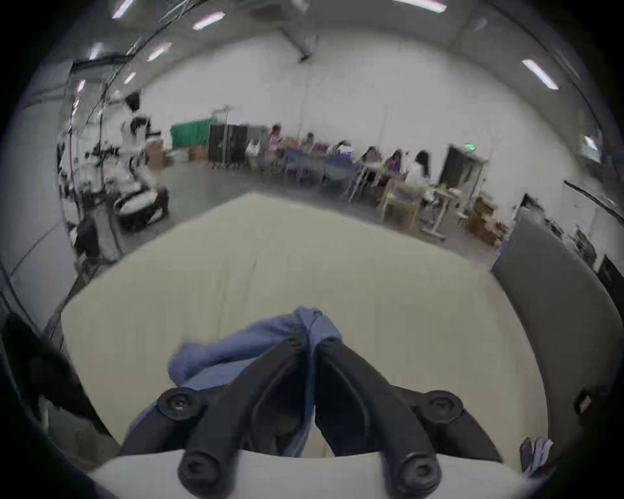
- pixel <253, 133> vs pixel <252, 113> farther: Pixel <252, 113>.
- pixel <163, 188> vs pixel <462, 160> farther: Pixel <462, 160>.
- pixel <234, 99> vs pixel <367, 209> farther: Pixel <234, 99>.
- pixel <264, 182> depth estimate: 3.69 m.
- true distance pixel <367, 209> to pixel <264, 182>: 2.20 m.
